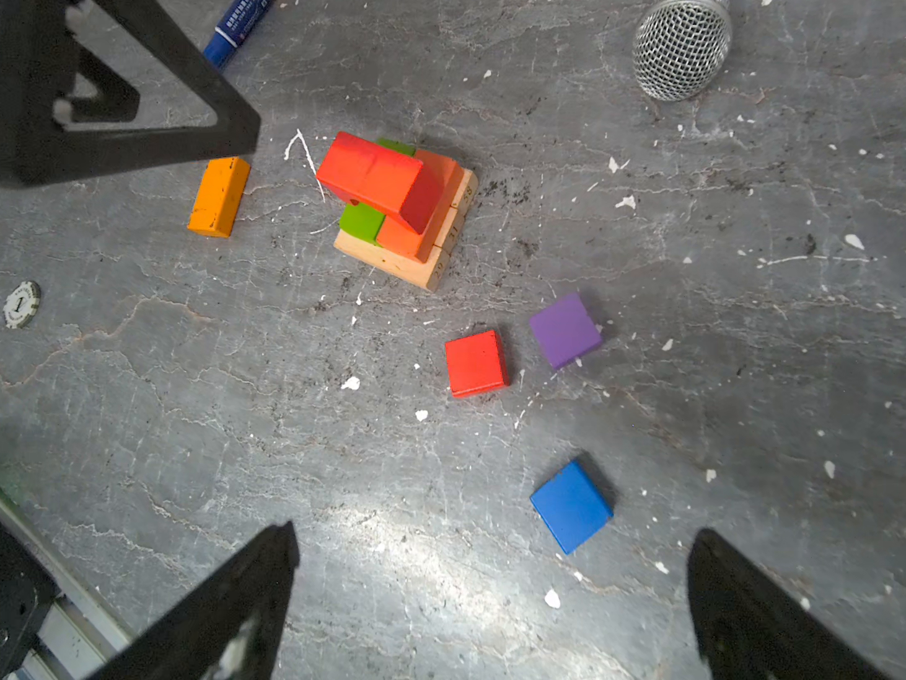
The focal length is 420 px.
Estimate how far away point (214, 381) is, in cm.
29.4
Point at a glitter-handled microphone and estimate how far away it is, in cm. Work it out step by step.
Position in the image: (683, 35)
Endpoints: (648, 12), (730, 21)
Apparent size = sqrt((730 - 648)**2 + (21 - 12)**2) = 82 px
True size ~ 4.0 cm
Depth = focal length * true size / apparent size = 420 * 4.0 / 82 = 20.5 cm
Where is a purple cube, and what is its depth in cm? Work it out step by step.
Position in the image: (563, 327)
Endpoints: (550, 306), (579, 356)
Apparent size = sqrt((579 - 550)**2 + (356 - 306)**2) = 58 px
True size ~ 2.9 cm
Depth = focal length * true size / apparent size = 420 * 2.9 / 58 = 21.0 cm
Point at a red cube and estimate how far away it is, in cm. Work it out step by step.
Position in the image: (476, 368)
Endpoints: (448, 371), (503, 357)
Apparent size = sqrt((503 - 448)**2 + (371 - 357)**2) = 57 px
True size ~ 3.2 cm
Depth = focal length * true size / apparent size = 420 * 3.2 / 57 = 23.6 cm
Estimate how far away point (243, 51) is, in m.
0.364
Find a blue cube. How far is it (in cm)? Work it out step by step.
Position in the image: (576, 513)
Endpoints: (547, 524), (597, 489)
Apparent size = sqrt((597 - 547)**2 + (524 - 489)**2) = 61 px
True size ~ 2.9 cm
Depth = focal length * true size / apparent size = 420 * 2.9 / 61 = 20.0 cm
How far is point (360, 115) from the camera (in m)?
0.312
